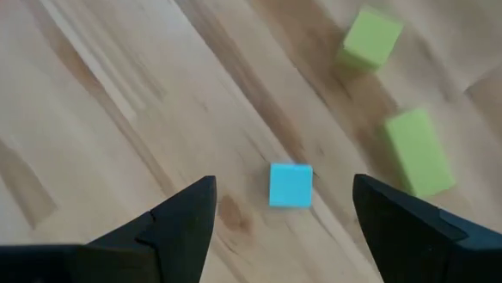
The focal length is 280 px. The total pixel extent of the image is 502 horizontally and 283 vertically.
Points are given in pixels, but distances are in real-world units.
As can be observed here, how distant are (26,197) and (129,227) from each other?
0.781 ft

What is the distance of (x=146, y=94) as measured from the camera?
22.7cm

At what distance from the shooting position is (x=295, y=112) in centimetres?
21.5

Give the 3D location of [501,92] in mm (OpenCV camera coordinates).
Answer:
(187, -37, 199)

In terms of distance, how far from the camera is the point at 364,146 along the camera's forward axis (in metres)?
0.21

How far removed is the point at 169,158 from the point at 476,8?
0.26 m

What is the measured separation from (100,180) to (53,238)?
6.5cm

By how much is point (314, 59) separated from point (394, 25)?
5.8 centimetres

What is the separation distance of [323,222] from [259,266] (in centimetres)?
6.3

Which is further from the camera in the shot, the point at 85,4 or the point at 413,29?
the point at 85,4

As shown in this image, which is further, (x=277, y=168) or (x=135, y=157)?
(x=135, y=157)

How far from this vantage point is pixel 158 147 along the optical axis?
22.8 centimetres

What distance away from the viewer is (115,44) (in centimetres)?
22.8

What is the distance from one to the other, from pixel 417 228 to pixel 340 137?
0.15 meters

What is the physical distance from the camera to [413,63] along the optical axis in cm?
20.5

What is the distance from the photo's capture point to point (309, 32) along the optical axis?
212mm

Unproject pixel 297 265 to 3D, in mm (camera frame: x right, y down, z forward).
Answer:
(37, 98, 221)

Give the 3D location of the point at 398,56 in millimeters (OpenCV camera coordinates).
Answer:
(112, -64, 206)

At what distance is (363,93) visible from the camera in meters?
0.21

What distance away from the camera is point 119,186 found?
23.2 centimetres
